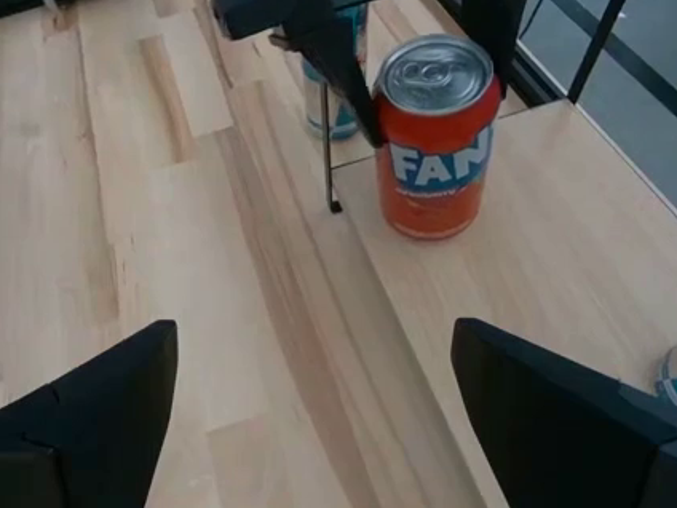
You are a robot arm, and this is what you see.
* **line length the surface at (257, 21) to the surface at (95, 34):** 46 cm.
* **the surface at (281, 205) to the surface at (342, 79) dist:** 19 cm.
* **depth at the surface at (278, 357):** 36 cm.
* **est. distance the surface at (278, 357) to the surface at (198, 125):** 25 cm.
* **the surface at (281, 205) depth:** 43 cm.
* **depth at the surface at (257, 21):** 22 cm.
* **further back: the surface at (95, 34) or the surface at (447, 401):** The surface at (95, 34).
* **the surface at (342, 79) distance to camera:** 25 cm.
